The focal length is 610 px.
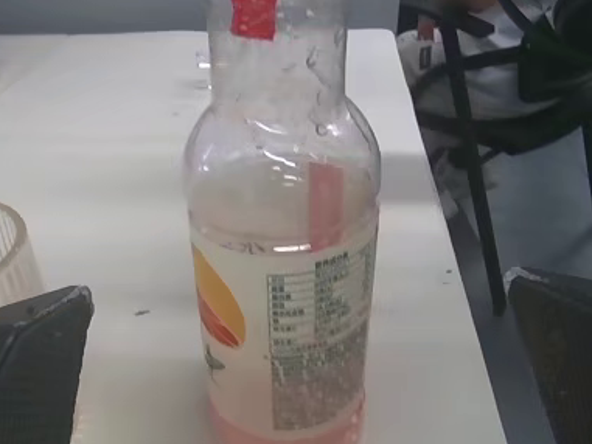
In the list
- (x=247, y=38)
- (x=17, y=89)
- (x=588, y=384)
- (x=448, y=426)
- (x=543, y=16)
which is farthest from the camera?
(x=17, y=89)

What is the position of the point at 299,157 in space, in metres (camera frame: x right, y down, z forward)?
(0.001, -0.017, 0.168)

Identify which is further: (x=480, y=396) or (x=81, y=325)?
(x=480, y=396)

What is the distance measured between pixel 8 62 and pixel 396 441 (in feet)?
1.990

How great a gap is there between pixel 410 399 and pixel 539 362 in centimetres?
17.6

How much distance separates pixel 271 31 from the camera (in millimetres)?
154

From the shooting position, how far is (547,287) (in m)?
0.089

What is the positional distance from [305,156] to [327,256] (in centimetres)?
3.0

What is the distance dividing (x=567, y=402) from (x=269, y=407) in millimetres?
127

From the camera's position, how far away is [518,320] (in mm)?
98

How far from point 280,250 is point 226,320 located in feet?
0.099

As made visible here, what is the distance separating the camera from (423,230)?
36.7 centimetres

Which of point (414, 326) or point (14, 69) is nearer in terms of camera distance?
point (414, 326)

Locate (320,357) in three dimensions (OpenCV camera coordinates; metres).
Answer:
(0.008, 0.044, 0.197)

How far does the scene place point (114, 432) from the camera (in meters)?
0.244

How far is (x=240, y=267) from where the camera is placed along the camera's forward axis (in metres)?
0.170

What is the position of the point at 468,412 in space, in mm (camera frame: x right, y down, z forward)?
(70, 78, 253)

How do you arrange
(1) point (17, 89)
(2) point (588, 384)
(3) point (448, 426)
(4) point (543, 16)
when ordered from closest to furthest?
(2) point (588, 384) → (3) point (448, 426) → (4) point (543, 16) → (1) point (17, 89)

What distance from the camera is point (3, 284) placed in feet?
0.637

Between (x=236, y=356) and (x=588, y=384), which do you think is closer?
(x=588, y=384)

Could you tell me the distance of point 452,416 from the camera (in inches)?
9.85

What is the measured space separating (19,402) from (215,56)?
0.379 feet

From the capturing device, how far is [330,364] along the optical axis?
0.661ft
